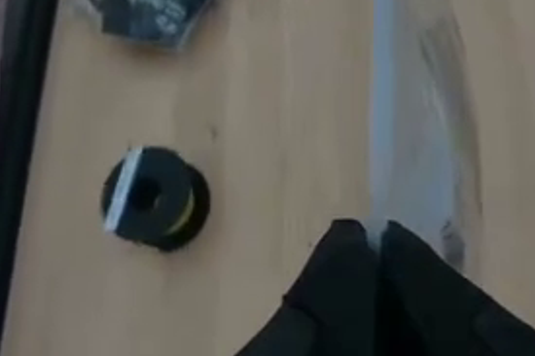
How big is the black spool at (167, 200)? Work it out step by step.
True size ≈ 7.5 cm
Opposite edges: (105, 182), (210, 213)
Size in the image = √((210 − 105)² + (213 − 182)²) = 109 px
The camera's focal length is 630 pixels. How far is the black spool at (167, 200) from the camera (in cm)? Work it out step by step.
Distance from the camera = focal length × true size ÷ size in the image = 630 × 7.5 ÷ 109 = 43.3 cm
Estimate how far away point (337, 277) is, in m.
0.081
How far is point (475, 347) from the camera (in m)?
0.064
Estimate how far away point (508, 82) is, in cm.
41.8
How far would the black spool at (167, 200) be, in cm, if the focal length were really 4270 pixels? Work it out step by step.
Distance from the camera = focal length × true size ÷ size in the image = 4270 × 7.5 ÷ 109 = 293.8 cm
